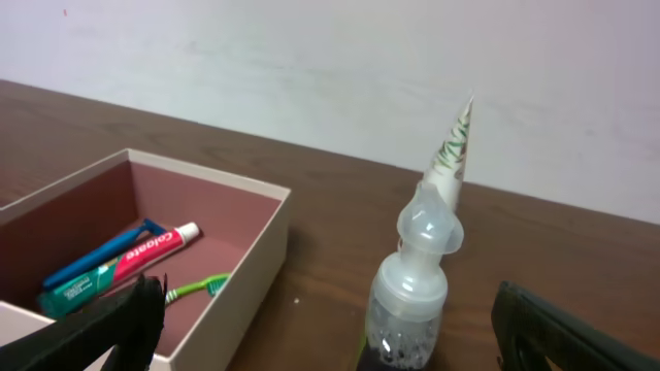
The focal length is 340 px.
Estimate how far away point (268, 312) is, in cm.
31.3
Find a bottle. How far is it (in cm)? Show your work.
Pixel: (408, 288)
Opposite edges: (377, 272), (446, 290)
Span in pixels = √((446 - 377)² + (290 - 272)²) = 71 px
Physical span ≈ 3.8 cm
Depth = focal length × physical span / span in pixels = 340 × 3.8 / 71 = 18.2 cm
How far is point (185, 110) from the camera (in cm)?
66.7
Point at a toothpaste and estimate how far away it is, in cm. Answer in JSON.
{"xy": [72, 295], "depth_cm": 28.2}
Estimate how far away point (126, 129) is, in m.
0.610
